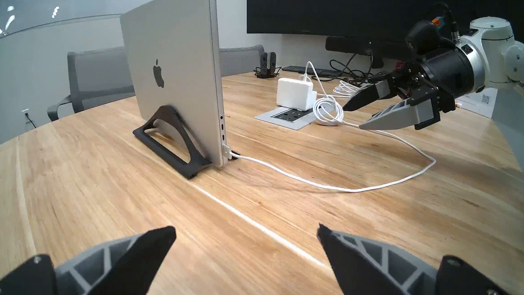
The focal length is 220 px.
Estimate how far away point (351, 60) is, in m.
1.120
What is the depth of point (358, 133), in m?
0.460
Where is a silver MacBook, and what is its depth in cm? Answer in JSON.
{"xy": [170, 34], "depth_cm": 26.9}
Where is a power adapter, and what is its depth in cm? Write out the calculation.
Pixel: (295, 93)
Edges: (294, 108), (298, 79)
Size in pixels = √((298 − 294)² + (108 − 79)²) = 29 px
True size ≈ 7.5 cm
Depth = focal length × true size ÷ size in pixels = 220 × 7.5 ÷ 29 = 56.9 cm
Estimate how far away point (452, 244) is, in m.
0.204
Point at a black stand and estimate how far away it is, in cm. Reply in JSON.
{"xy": [167, 113], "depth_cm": 35.5}
